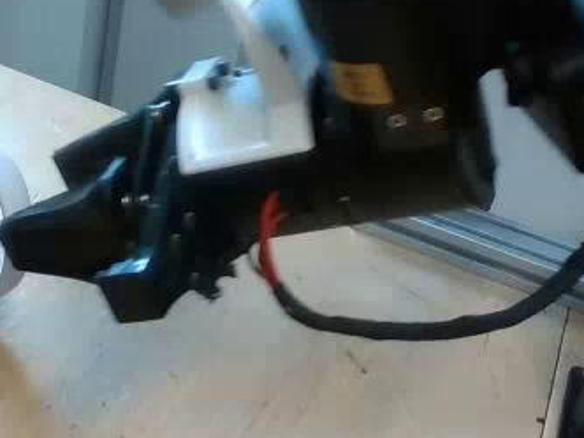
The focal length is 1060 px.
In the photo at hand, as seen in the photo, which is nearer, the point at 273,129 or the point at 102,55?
the point at 273,129

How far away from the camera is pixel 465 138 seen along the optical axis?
0.337 meters

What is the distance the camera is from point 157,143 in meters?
0.385

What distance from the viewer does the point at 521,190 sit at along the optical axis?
4.337 ft

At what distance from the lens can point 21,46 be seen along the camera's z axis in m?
1.554

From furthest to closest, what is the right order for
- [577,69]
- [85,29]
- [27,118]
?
1. [85,29]
2. [27,118]
3. [577,69]

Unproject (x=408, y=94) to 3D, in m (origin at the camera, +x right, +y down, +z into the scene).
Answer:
(0.034, -0.037, 0.322)

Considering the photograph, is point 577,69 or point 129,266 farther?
point 129,266

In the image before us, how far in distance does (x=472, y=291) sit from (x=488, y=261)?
2.6 centimetres

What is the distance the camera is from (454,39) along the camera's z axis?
31.3 centimetres

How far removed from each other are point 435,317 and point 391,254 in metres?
0.059

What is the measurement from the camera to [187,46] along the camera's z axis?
1.502m

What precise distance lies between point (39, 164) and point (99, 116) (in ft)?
0.242

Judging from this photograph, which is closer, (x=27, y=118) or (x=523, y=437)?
(x=523, y=437)

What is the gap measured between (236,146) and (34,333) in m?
0.181

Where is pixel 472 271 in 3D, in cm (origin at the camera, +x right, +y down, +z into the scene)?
(10.4, 3.1, 61.9)

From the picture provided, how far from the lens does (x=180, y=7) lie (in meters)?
0.361

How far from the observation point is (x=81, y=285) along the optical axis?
0.525 meters

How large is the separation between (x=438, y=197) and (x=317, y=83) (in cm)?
5.4

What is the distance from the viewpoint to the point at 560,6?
0.321 metres

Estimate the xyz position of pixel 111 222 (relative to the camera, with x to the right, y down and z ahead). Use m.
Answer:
(-0.063, 0.001, 0.373)

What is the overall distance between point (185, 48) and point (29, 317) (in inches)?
41.28

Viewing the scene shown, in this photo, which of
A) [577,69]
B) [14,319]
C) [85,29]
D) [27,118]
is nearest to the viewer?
[577,69]
